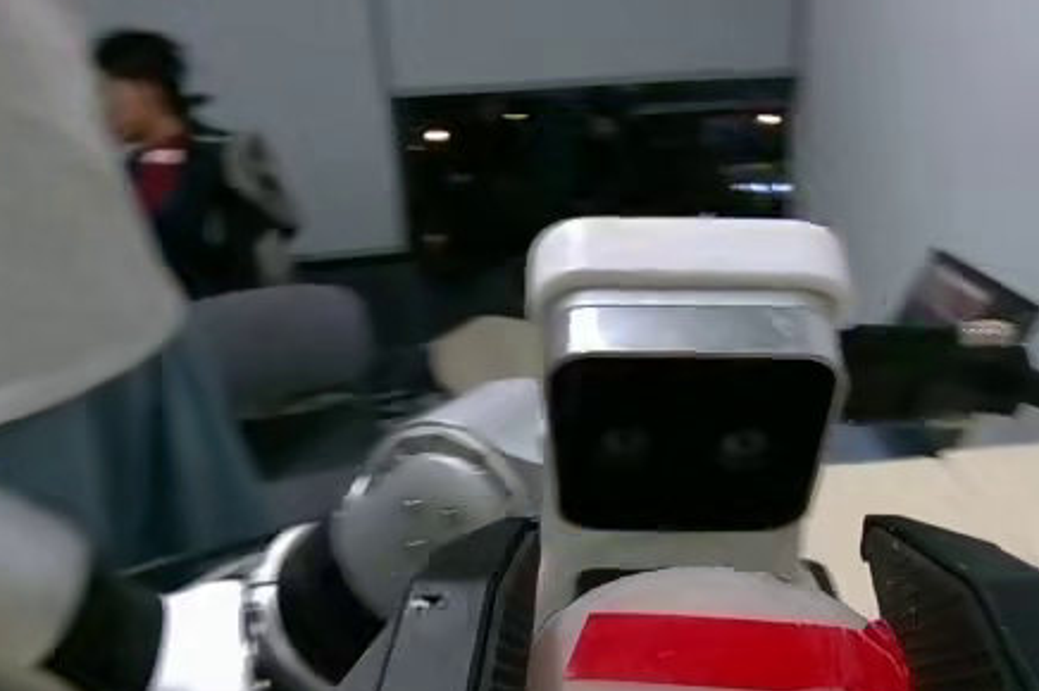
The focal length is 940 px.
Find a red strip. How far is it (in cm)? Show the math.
Position in the image: (675, 649)
Edges: (580, 638), (906, 665)
Apparent span = √((906 − 580)² + (665 − 638)²) = 327 px
Real span ≈ 3.1 cm
Distance = focal length × real span / apparent span = 940 × 3.1 / 327 = 8.9 cm
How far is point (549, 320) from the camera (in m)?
0.13
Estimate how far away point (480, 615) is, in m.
0.08
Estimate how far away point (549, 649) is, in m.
0.09
